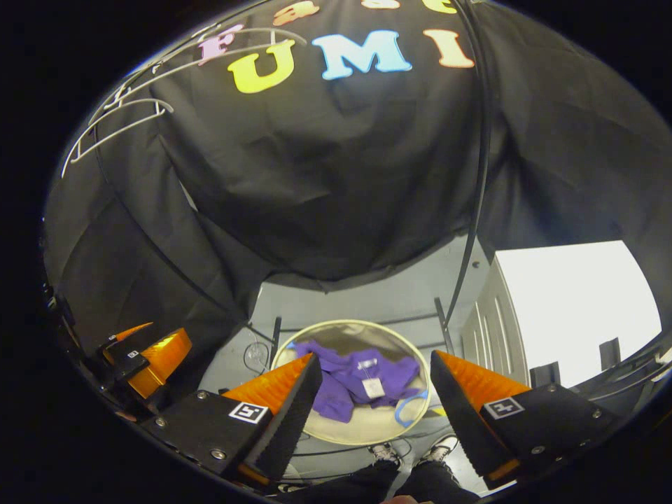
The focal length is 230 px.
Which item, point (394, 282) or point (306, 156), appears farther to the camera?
point (394, 282)

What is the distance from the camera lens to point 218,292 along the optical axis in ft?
3.28

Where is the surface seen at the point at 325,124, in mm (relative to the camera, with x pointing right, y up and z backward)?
(-60, 522, -693)

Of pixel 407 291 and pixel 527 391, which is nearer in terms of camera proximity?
pixel 527 391

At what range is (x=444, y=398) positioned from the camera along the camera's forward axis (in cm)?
9.7

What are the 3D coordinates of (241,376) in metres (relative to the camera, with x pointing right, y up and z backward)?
(-0.536, -0.725, -0.942)

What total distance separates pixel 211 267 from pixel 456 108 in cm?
134.7

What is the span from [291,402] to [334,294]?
999 mm

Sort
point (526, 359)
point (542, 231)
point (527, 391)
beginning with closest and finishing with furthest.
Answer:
point (527, 391) < point (526, 359) < point (542, 231)

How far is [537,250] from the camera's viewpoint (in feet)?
1.18

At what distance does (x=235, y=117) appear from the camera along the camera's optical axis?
0.69m

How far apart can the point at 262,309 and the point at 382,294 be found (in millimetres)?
648

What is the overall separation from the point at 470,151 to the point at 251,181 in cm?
92.4

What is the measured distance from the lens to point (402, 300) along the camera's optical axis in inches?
37.04

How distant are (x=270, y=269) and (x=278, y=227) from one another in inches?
12.20

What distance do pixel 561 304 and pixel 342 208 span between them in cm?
81.3

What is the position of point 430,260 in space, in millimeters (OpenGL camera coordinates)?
(464, -44, -1032)

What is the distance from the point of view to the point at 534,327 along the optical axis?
26.2 cm

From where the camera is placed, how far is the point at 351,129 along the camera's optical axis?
0.69 meters

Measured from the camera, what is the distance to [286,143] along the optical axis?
0.75 metres

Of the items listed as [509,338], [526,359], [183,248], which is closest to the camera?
[526,359]

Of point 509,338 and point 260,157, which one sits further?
point 260,157

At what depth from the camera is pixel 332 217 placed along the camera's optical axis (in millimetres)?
911
